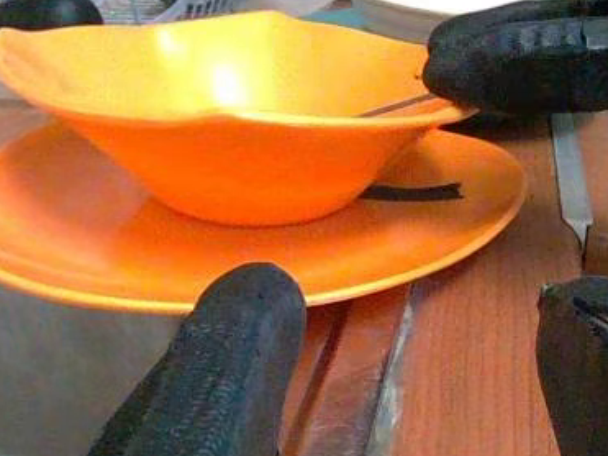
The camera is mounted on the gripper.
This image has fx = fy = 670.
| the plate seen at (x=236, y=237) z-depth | 245 millimeters |
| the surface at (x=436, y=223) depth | 254 millimeters |
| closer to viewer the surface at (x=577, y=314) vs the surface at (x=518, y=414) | The surface at (x=577, y=314) |
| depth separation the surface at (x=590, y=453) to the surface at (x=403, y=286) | 150 millimeters |
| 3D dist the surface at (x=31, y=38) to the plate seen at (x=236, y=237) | 115 millimeters |
